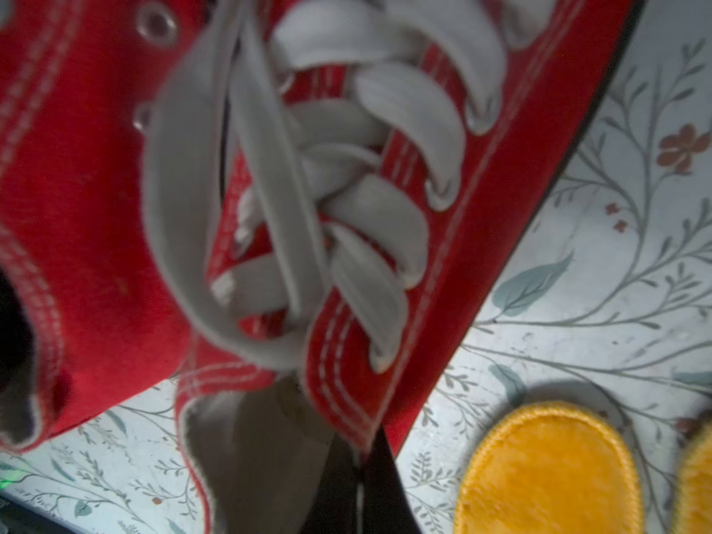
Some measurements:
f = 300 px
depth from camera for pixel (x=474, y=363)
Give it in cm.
13.1 cm.
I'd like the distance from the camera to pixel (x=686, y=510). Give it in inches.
4.7 in.
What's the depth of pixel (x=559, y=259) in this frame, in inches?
4.2 in.
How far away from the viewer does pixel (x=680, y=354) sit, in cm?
11.0 cm.
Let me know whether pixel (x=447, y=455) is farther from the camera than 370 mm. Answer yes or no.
No.
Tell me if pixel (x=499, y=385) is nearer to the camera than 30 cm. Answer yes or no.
Yes.
